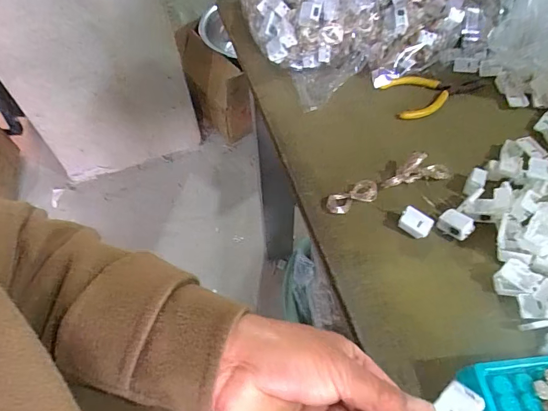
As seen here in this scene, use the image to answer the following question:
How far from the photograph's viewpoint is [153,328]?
23.5 cm

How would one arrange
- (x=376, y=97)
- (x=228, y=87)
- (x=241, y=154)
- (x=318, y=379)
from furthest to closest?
(x=241, y=154) → (x=228, y=87) → (x=376, y=97) → (x=318, y=379)

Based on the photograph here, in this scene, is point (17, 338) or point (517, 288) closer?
point (17, 338)

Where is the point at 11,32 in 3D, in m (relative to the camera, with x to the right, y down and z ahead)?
(-0.553, -0.365, 0.818)

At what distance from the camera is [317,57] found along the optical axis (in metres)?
0.441

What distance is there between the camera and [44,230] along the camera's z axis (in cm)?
27.5

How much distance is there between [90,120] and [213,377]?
1.043 metres

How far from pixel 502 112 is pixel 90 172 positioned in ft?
3.734

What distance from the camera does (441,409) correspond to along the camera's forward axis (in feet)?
0.741

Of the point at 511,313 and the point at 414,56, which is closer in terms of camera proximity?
the point at 511,313

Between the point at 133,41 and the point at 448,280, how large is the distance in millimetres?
912

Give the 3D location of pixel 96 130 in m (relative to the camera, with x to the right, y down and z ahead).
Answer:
(-0.509, -0.215, 1.111)

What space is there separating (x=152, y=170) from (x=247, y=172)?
0.995 feet

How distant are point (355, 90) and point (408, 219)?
0.593ft

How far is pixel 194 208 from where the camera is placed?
1210 millimetres

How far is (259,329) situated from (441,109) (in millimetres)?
335

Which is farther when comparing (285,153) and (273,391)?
(285,153)

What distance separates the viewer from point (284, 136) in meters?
0.425

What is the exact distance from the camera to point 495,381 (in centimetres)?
25.9

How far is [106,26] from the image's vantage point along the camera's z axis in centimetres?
88.4

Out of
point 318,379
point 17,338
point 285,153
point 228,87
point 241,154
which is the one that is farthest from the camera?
point 241,154

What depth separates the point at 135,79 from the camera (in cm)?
104.0

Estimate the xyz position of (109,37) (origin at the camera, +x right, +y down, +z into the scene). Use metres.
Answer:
(-0.385, -0.393, 0.910)
